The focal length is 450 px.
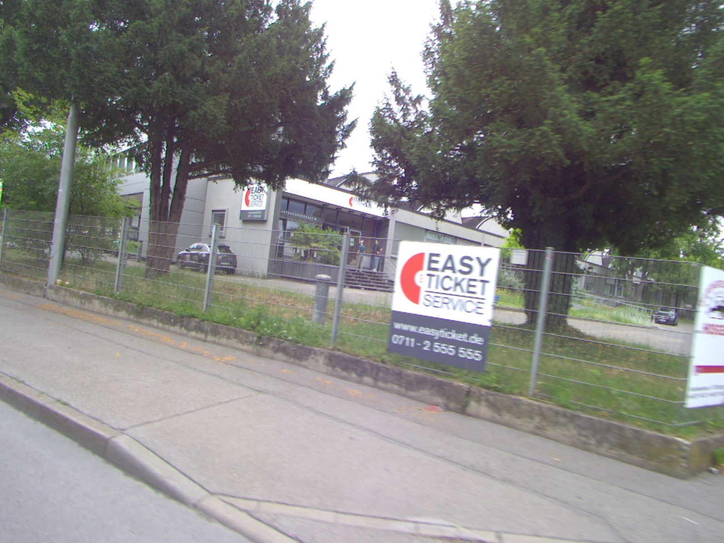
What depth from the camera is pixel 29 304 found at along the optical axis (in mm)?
8713

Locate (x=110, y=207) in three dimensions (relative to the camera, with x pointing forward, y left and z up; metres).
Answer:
(13.80, 7.70, 1.89)

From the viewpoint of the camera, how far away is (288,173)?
1434 cm

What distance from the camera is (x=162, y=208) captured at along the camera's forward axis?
438 inches

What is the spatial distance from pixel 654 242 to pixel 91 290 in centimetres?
1114

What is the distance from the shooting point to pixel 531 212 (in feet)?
28.5

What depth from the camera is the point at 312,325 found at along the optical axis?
643cm

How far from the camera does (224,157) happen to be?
455 inches

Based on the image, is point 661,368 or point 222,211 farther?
point 222,211

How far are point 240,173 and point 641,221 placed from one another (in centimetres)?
964

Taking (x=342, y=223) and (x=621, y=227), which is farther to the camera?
(x=342, y=223)

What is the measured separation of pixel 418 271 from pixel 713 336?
2.93 metres

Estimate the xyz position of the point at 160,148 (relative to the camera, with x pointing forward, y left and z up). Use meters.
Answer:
(10.90, 4.87, 2.86)

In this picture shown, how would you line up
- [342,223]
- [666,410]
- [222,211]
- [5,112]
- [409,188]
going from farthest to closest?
[342,223]
[222,211]
[5,112]
[409,188]
[666,410]

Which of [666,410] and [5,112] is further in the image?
[5,112]

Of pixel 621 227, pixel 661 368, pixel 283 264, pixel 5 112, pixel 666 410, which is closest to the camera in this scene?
pixel 666 410

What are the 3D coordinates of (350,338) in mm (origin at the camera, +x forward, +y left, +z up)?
(6206, 161, -902)

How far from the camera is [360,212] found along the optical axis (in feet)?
88.9

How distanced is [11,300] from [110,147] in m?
6.09

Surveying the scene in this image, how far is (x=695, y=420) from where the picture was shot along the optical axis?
4.26 meters

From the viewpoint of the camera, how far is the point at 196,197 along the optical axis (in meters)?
28.1

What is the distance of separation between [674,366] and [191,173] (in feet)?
37.7

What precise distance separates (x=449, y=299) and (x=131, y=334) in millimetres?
4973
